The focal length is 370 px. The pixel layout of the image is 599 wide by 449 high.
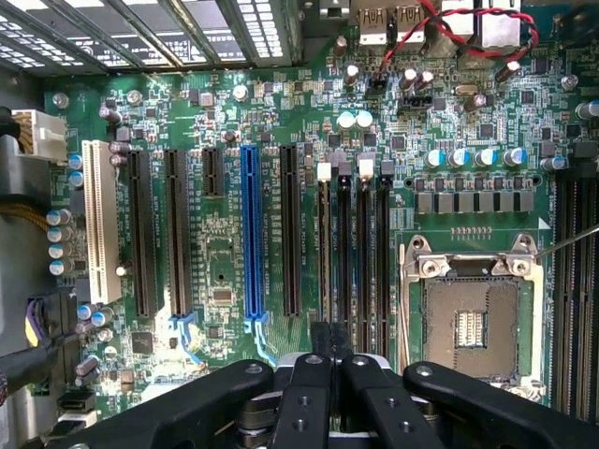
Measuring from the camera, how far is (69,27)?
0.528 feet

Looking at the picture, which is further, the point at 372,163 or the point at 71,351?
the point at 71,351

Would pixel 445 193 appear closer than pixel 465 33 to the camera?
No

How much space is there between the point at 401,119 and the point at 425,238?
64mm

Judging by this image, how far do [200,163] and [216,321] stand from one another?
87 mm

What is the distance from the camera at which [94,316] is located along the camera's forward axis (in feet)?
0.651

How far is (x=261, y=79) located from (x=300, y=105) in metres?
0.025

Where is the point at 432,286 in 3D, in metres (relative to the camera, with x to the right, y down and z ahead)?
(0.071, 0.031, 0.195)

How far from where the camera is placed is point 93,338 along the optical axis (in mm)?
208

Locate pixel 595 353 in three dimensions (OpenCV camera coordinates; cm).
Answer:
(15.7, 6.6, 19.2)

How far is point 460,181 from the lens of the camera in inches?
7.55

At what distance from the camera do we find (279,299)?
202 mm

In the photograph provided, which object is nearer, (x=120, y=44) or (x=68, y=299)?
(x=120, y=44)

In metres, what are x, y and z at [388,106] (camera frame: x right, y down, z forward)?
(0.047, -0.064, 0.192)

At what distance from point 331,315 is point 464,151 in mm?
109

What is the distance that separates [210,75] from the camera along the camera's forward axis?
7.69 inches

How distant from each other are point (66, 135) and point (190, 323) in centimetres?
12.3

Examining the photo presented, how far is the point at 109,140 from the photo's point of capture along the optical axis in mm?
199

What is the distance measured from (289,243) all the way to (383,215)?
51mm

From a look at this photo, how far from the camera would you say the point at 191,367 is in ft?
0.678

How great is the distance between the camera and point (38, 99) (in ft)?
0.657
